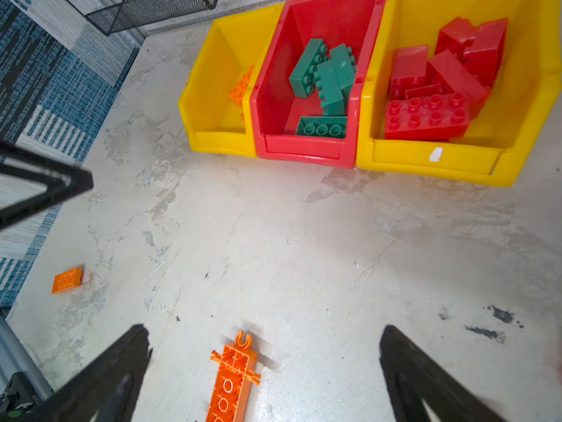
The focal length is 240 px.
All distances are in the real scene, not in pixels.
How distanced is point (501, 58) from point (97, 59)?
793mm

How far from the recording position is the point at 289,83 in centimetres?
32.1

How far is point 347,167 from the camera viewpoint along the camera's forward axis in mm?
254

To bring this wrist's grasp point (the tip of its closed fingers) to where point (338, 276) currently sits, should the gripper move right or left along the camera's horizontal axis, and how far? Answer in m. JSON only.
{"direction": "right", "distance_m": 0.067}

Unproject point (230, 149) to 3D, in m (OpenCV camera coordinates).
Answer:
(-0.070, -0.078, 0.318)

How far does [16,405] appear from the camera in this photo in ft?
1.16

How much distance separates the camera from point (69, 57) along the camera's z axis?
523 millimetres

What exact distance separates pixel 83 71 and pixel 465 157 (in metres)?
0.78

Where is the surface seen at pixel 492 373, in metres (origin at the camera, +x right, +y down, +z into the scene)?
(0.159, 0.115, 0.193)

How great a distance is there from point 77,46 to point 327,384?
0.81m

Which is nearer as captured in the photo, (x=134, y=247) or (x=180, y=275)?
(x=180, y=275)

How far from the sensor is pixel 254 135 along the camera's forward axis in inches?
11.26

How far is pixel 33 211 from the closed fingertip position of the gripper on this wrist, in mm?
181

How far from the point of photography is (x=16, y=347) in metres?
0.42

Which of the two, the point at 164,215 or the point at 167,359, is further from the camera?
the point at 164,215

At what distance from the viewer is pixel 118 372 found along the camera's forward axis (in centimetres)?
7.4

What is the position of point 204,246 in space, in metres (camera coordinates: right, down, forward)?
(-0.107, 0.047, 0.326)

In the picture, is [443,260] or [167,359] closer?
[443,260]

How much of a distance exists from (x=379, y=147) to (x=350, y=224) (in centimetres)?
7.9

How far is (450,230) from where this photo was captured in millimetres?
231

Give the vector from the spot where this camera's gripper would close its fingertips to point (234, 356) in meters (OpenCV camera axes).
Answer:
(-0.041, 0.091, 0.148)

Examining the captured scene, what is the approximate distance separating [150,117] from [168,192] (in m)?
0.20

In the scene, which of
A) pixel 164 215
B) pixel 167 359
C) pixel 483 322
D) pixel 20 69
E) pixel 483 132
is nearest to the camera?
pixel 483 322

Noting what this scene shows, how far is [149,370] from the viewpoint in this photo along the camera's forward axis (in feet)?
0.98

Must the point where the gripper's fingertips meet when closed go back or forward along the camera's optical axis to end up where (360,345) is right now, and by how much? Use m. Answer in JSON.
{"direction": "forward", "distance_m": 0.133}

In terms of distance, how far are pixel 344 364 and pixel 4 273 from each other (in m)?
0.74

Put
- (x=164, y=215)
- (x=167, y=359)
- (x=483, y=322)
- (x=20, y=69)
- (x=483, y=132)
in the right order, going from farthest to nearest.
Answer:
1. (x=20, y=69)
2. (x=164, y=215)
3. (x=167, y=359)
4. (x=483, y=132)
5. (x=483, y=322)
